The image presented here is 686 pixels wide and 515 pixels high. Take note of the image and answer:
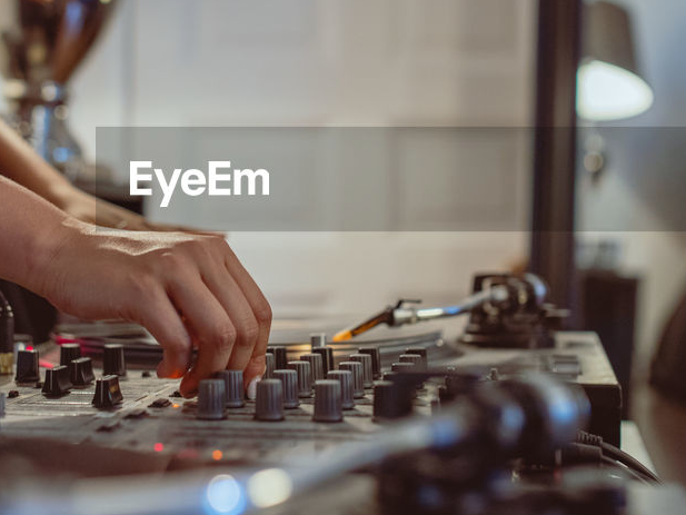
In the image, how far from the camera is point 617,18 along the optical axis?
265cm

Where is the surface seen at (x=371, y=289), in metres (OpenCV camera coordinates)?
(0.07, 0.08, 2.84)

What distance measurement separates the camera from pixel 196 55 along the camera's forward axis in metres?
2.82

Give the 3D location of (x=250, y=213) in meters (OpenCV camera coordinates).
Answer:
(-0.20, -0.10, 2.46)

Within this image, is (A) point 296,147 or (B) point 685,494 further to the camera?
(A) point 296,147

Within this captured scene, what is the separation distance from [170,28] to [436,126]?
0.72 meters

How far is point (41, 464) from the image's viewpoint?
0.38 meters

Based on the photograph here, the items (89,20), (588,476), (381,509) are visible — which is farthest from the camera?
(89,20)

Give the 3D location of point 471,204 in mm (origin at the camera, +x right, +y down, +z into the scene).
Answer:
(327, -137, 2860)

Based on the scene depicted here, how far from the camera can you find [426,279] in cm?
283

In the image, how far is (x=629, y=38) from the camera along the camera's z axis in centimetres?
264

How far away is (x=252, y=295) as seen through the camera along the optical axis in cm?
62

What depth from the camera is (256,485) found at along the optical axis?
0.31 meters

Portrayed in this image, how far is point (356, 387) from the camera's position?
613mm

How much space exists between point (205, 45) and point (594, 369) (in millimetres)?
2200

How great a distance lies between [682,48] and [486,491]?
251cm

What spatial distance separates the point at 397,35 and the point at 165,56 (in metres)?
0.60

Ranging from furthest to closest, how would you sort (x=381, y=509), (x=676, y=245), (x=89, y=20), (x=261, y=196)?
(x=676, y=245)
(x=261, y=196)
(x=89, y=20)
(x=381, y=509)

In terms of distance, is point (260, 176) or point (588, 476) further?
point (260, 176)

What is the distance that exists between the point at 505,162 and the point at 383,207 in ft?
1.09

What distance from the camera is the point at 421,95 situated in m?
2.82

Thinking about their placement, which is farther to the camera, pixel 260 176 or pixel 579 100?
pixel 579 100

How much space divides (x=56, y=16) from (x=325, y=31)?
1.04 meters
